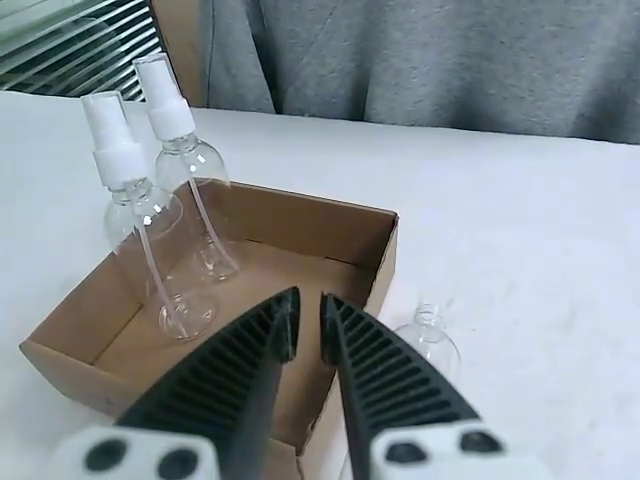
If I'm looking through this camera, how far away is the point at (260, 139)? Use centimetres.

roughly 49.8 centimetres

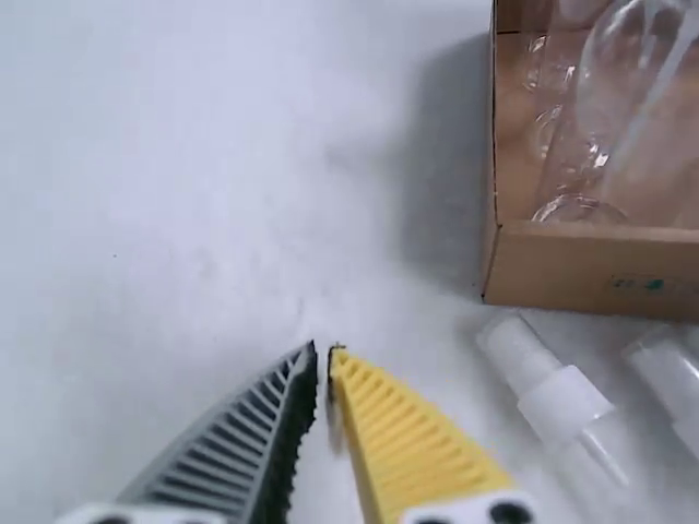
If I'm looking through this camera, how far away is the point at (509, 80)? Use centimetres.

roughly 21.3 centimetres

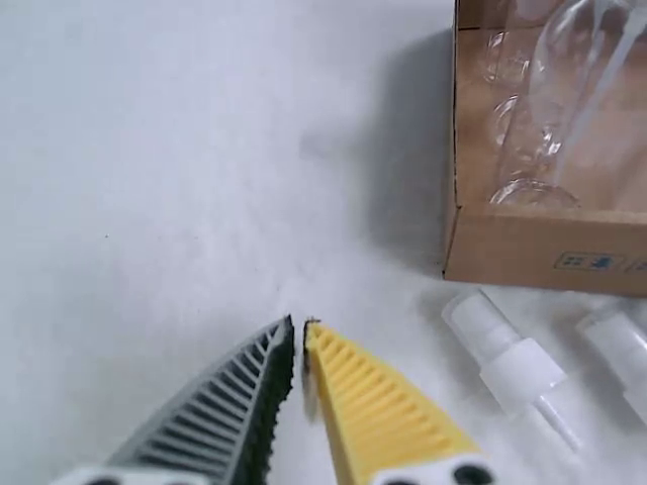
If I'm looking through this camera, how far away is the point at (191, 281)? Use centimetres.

roughly 19.1 centimetres

